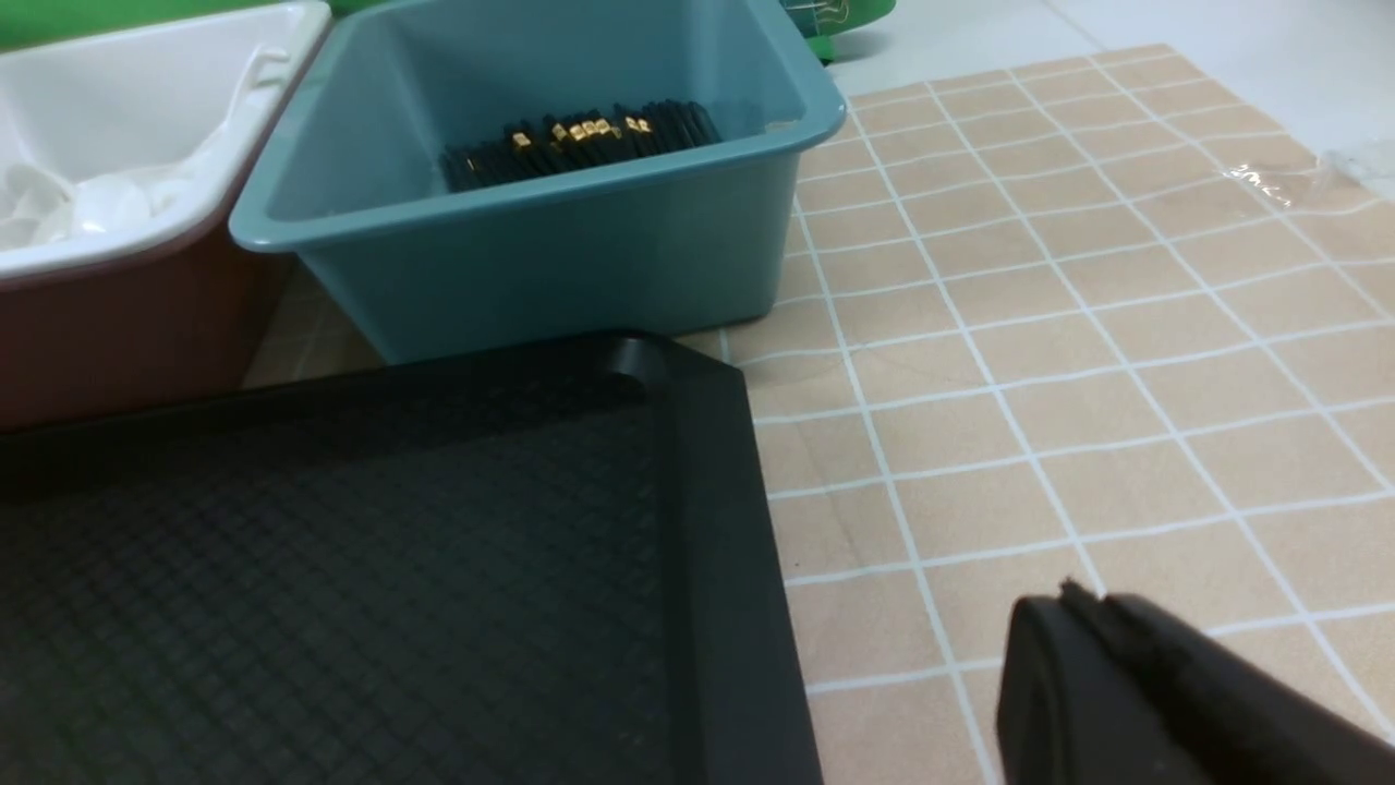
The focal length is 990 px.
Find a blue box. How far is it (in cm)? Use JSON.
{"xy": [544, 252], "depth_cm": 38.3}
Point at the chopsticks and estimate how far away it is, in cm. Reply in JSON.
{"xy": [578, 143], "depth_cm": 58.0}
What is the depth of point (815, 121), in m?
0.36
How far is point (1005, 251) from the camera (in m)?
0.46
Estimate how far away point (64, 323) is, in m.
0.39
